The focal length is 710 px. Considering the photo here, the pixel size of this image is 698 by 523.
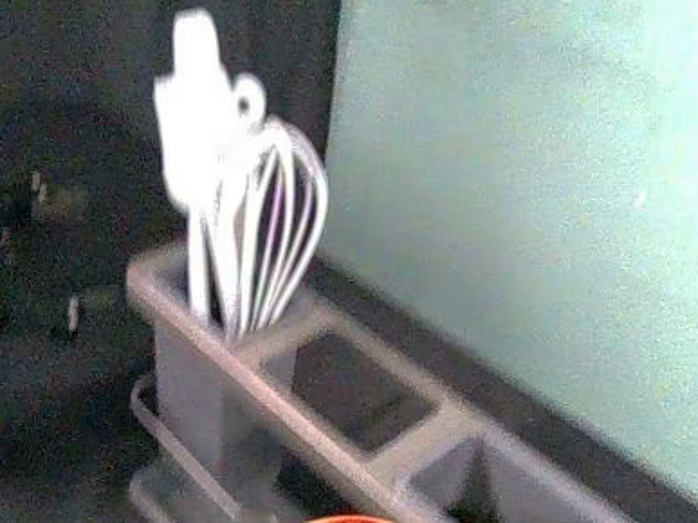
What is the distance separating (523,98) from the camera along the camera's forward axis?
2.630ft

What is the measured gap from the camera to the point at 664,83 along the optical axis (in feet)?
2.304

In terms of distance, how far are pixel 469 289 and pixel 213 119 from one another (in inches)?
27.18

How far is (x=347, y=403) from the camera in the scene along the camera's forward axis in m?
0.286

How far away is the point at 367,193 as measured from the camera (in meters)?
1.005

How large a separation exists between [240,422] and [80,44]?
0.649m

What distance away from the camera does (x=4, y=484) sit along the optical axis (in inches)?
15.32

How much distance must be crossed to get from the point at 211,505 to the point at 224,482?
0.052 m

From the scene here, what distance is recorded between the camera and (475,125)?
0.854m

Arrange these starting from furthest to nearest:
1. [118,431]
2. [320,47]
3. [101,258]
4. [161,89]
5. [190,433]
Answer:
[320,47] → [101,258] → [118,431] → [190,433] → [161,89]

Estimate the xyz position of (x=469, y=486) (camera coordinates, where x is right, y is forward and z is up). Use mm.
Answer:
(48, 277, -89)

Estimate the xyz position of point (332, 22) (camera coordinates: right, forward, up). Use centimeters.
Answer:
(-2.2, 91.3, 29.5)

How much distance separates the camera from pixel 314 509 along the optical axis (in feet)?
1.365

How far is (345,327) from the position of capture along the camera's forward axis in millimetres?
307

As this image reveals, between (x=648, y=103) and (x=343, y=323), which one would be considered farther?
(x=648, y=103)

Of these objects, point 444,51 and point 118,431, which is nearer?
point 118,431

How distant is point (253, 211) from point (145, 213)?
402 millimetres

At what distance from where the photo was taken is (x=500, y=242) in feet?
2.899

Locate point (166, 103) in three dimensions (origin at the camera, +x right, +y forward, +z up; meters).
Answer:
(-0.071, 0.278, 0.061)

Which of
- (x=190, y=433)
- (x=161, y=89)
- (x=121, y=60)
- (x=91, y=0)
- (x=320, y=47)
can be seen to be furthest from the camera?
(x=320, y=47)

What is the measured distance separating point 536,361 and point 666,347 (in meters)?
0.165

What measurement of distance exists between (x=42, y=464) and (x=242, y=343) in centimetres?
20.4
